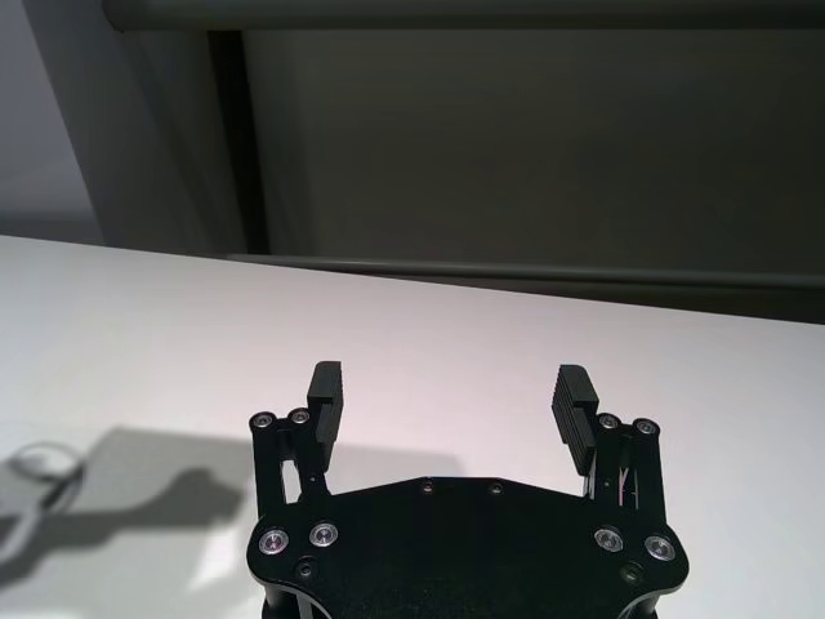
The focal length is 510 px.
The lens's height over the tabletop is 22.2cm.
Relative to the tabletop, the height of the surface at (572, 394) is 11.8cm.
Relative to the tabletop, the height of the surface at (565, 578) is 12.5cm.
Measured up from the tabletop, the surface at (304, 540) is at 12.7cm.
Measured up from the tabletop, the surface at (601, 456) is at 11.7cm.
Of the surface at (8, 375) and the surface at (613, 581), the surface at (8, 375) is lower.
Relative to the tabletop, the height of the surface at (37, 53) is 18.4cm.
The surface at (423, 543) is 12.7cm above the tabletop.
